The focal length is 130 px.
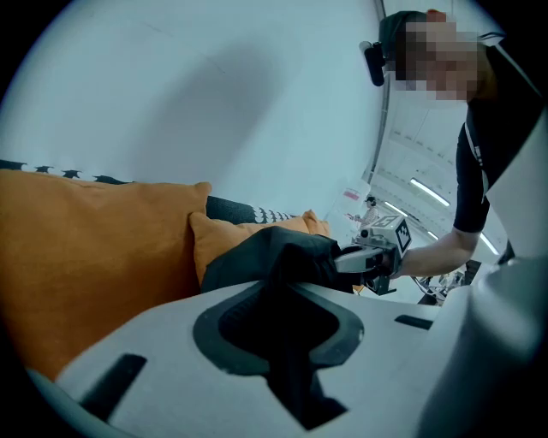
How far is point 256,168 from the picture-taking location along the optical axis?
1.384 feet

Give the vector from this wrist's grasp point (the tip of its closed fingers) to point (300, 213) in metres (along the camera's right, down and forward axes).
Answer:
(0.185, -0.094, 0.795)

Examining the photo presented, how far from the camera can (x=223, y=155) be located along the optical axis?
0.316 m

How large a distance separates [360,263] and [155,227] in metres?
0.302

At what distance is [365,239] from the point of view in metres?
0.243

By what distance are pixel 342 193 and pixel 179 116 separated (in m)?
1.592

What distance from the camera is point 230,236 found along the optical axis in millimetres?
192

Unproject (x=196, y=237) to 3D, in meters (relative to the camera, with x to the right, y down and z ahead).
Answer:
(-0.104, 0.025, 0.159)

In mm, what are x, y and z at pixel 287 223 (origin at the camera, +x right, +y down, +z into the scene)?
(51, 17, 485)

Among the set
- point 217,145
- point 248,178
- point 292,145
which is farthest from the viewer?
point 292,145

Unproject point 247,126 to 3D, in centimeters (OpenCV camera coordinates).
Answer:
(-7.3, -26.3, 31.5)

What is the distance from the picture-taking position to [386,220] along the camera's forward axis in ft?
0.748

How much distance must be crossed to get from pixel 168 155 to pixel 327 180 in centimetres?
102.4

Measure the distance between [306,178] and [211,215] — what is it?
0.575 metres

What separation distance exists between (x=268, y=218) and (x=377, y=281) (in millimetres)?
404

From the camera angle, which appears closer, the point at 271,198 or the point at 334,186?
the point at 271,198

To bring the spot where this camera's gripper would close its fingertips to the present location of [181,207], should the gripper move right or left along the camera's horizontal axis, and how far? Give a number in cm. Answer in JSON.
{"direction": "left", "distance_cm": 13.8}

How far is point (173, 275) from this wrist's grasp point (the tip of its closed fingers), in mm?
143

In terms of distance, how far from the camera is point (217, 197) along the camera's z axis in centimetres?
37.0

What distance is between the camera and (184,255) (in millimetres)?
150

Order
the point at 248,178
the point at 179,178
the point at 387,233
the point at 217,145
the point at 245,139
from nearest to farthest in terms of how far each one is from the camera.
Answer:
the point at 387,233
the point at 179,178
the point at 217,145
the point at 245,139
the point at 248,178

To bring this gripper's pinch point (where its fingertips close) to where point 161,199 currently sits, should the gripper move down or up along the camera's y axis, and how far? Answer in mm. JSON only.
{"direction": "up", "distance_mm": 80}

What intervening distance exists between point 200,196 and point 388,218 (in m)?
0.372

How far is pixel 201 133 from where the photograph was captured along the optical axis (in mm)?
244

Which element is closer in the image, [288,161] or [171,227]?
[171,227]

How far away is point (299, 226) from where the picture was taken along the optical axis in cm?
53.0

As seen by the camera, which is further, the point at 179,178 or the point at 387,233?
the point at 179,178
